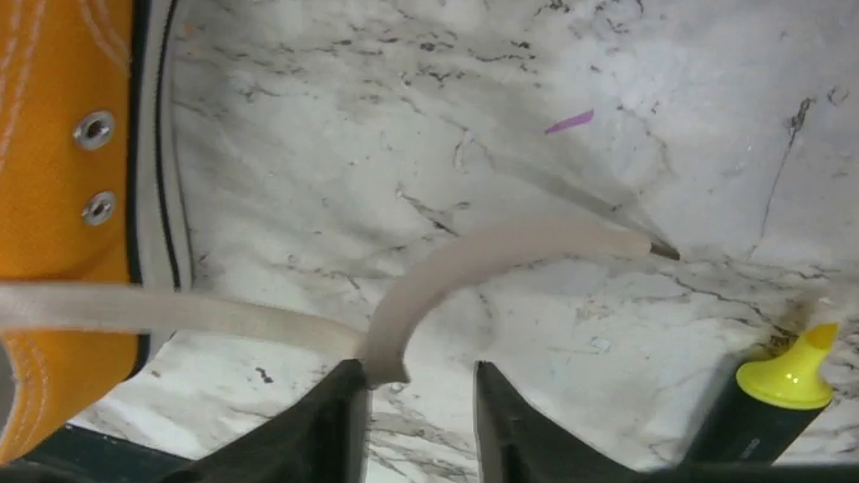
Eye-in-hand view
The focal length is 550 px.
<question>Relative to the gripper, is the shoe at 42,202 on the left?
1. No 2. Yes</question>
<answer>2.</answer>
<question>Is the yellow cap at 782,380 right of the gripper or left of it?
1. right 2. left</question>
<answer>1.</answer>
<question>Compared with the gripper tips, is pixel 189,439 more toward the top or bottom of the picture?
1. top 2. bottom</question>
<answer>2.</answer>
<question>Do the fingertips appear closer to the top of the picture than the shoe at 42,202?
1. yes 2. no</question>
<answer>2.</answer>
